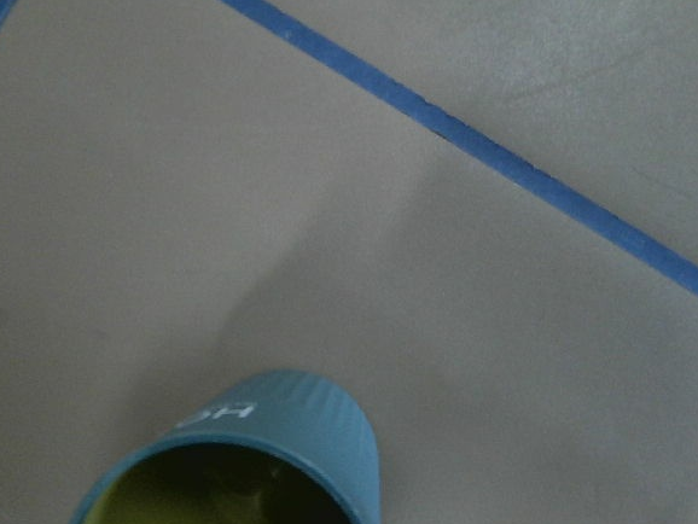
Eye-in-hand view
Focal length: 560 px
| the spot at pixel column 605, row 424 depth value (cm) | 22.8 |
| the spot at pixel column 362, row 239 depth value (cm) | 23.3 |
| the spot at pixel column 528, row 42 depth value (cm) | 22.8 |
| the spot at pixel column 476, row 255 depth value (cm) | 23.1 |
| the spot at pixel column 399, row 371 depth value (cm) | 23.3 |
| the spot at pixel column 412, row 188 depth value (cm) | 23.2 |
